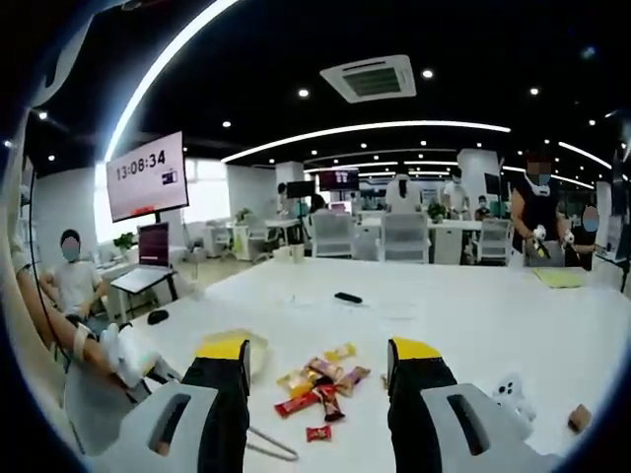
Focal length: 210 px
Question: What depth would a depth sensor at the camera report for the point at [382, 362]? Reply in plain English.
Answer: Somewhere near 0.42 m.

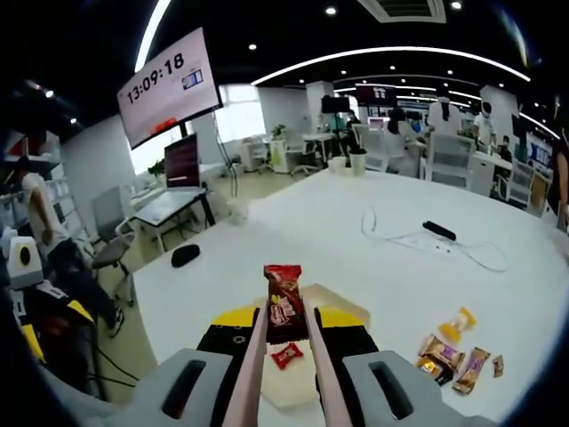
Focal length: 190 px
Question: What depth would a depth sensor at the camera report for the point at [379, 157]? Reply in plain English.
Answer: Somewhere near 1.75 m.

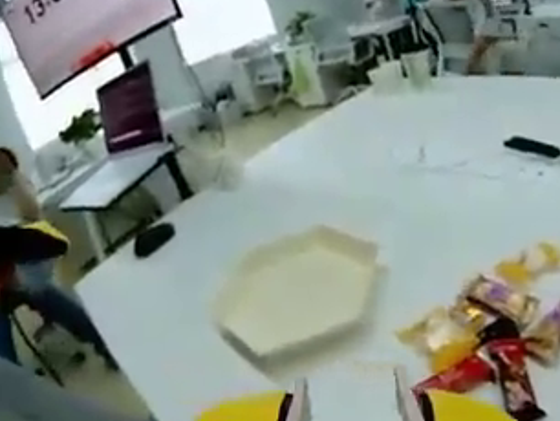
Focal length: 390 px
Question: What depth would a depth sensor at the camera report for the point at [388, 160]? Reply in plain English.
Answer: Somewhere near 0.73 m.

